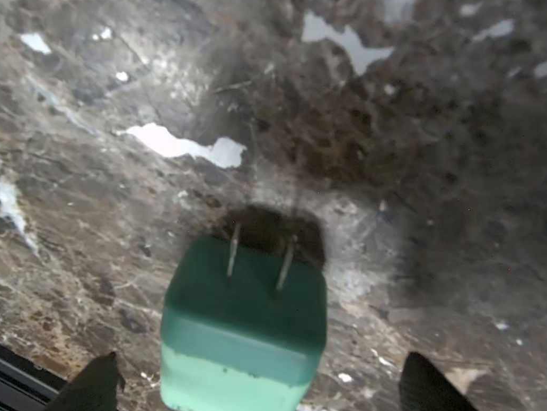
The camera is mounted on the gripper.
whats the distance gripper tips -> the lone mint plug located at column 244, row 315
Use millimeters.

19 mm.

